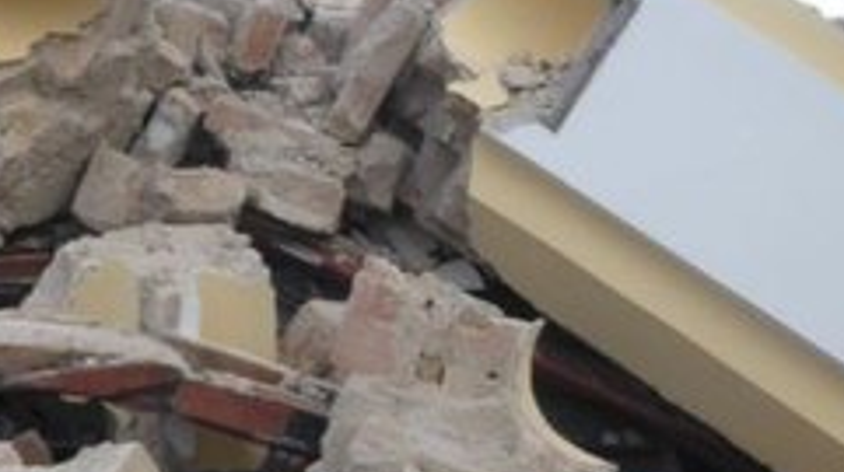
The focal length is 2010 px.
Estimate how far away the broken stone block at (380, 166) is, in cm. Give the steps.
Edge pixels: (390, 131), (364, 209)
Actual span ≈ 28.8 cm
Apparent span = √((390 - 364)² + (209 - 131)²) = 82 px
Depth = focal length · actual span / apparent span = 2010 · 28.8 / 82 = 706.0 cm
